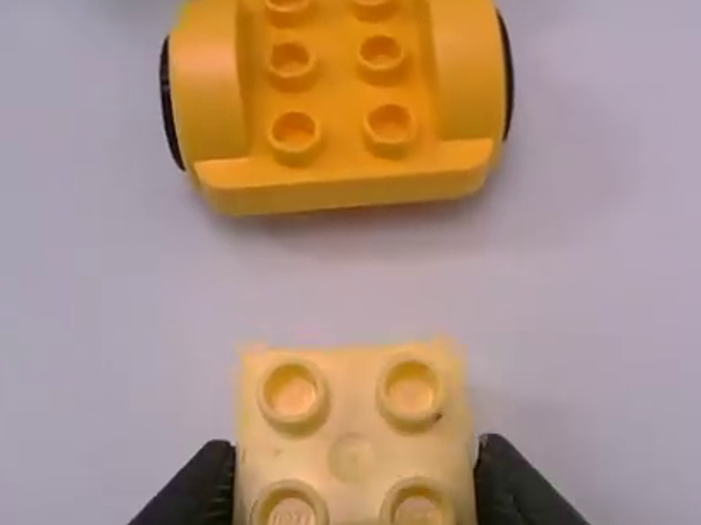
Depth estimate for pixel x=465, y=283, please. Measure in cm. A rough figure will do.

I'd estimate 12cm.

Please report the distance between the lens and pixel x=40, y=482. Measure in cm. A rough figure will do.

I'd estimate 11cm.

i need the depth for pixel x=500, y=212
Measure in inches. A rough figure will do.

Estimated at 5in.

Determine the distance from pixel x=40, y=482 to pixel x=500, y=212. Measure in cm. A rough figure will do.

About 9cm, straight-line.

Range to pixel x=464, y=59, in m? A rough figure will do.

Roughly 0.11m.

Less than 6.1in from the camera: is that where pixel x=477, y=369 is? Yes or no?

Yes.

